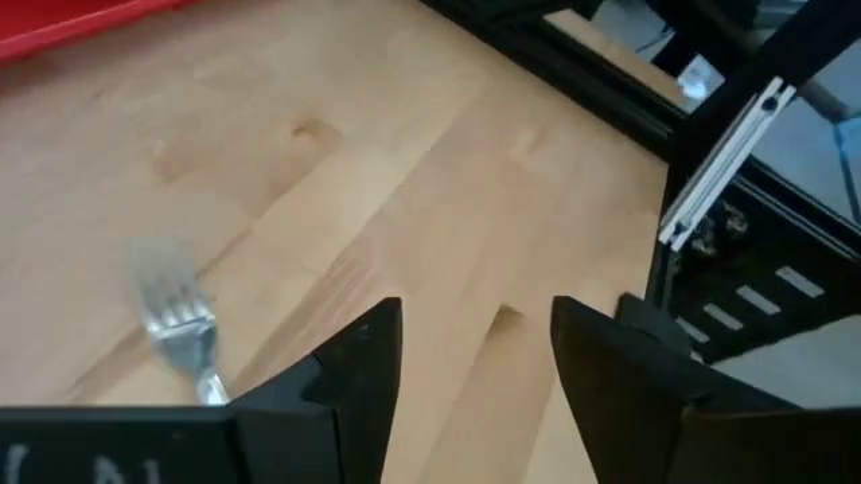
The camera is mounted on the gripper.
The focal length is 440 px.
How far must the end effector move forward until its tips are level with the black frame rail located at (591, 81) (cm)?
approx. 35.7 cm

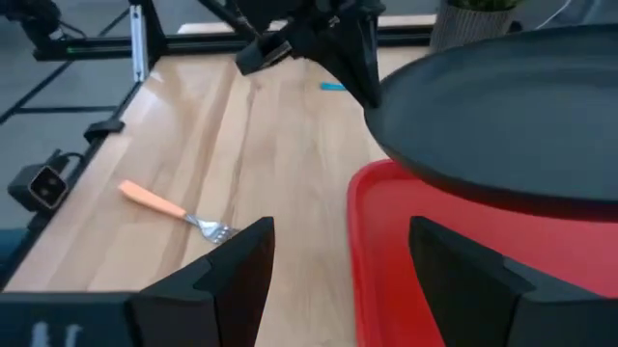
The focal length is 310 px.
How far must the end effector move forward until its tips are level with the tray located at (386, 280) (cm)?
approx. 15.8 cm

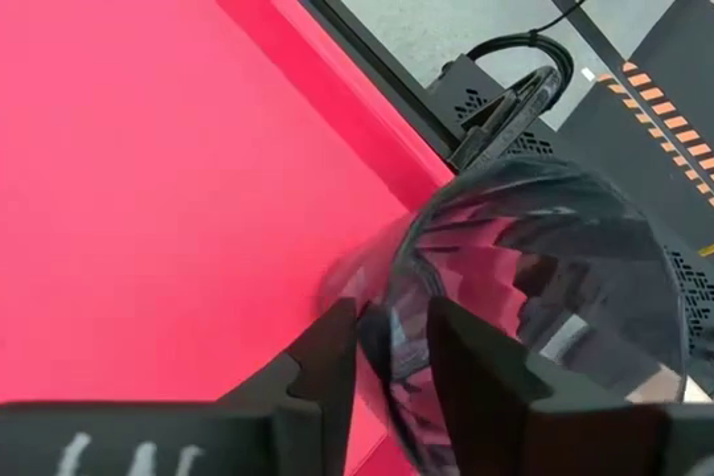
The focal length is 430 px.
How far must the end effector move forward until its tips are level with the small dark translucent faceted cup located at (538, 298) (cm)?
approx. 2.0 cm

